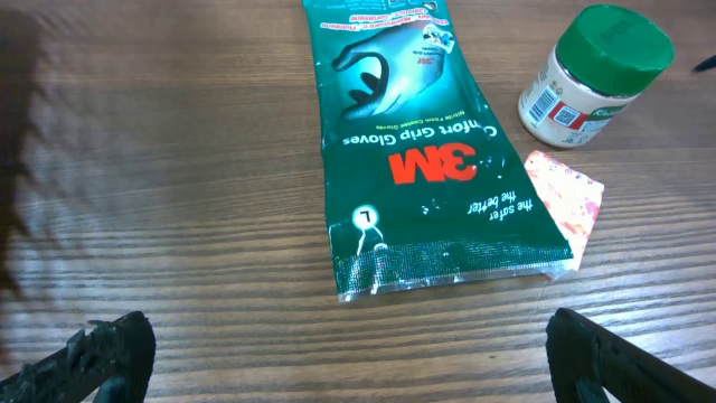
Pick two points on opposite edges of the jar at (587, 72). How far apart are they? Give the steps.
Physical size ≈ 6.5 cm
Edge pixels: (557, 42), (623, 108)
Apparent size = √((623 − 557)² + (108 − 42)²) = 93 px
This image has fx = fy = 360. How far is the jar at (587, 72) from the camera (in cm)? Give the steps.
Depth = focal length × physical size / apparent size = 360 × 6.5 / 93 = 25.2 cm
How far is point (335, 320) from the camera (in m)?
0.210
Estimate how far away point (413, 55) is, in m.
0.296
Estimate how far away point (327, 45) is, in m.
0.300
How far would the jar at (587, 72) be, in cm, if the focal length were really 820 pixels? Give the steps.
Depth = focal length × physical size / apparent size = 820 × 6.5 / 93 = 57.3 cm
